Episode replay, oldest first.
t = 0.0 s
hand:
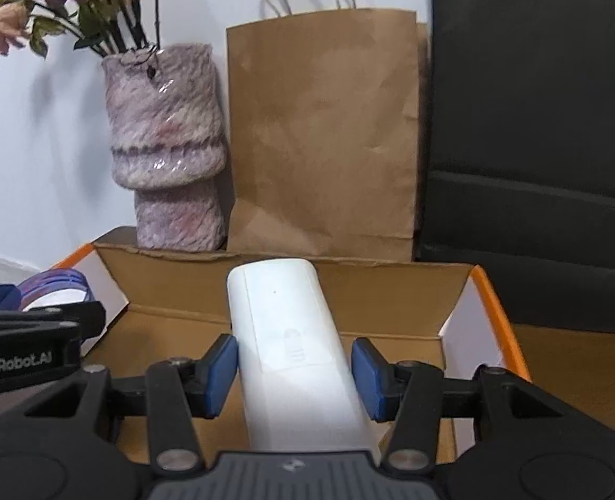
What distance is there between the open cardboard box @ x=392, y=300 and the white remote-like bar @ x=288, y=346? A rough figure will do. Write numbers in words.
seventeen centimetres
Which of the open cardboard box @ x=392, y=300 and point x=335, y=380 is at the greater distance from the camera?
the open cardboard box @ x=392, y=300
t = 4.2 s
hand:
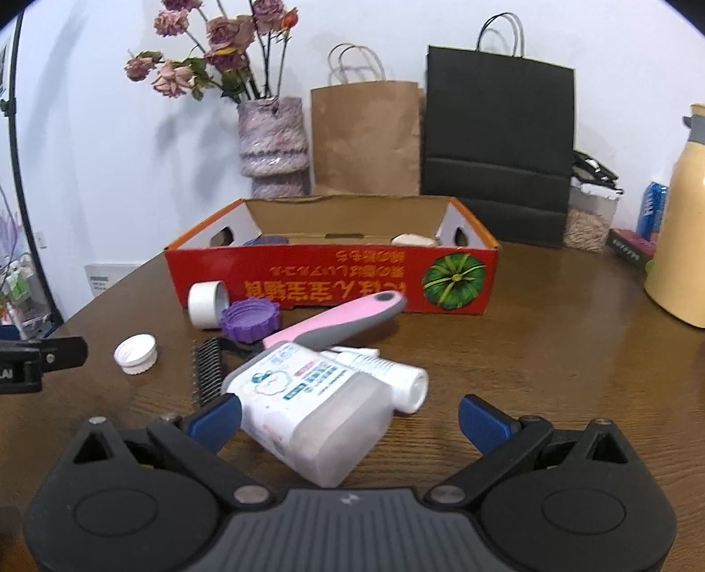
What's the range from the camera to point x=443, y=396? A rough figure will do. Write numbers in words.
twenty-two centimetres
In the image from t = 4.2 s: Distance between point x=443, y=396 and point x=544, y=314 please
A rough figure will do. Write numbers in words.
seventeen centimetres
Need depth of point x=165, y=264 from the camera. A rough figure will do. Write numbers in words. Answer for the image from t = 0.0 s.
thirty-two centimetres
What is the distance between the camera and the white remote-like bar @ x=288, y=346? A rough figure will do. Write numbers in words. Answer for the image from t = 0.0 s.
fourteen centimetres
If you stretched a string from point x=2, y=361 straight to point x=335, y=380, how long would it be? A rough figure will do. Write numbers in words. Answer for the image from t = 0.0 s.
eleven centimetres
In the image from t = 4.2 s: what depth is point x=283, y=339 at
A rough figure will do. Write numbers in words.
twenty-two centimetres
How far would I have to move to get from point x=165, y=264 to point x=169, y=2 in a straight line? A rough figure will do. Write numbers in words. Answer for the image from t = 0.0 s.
thirty-four centimetres
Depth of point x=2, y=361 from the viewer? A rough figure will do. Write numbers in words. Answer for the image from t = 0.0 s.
nine centimetres
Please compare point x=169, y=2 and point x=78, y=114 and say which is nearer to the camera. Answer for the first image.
point x=169, y=2
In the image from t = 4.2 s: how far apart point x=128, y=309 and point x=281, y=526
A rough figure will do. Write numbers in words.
forty centimetres
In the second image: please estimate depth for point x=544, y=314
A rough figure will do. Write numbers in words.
thirty-one centimetres
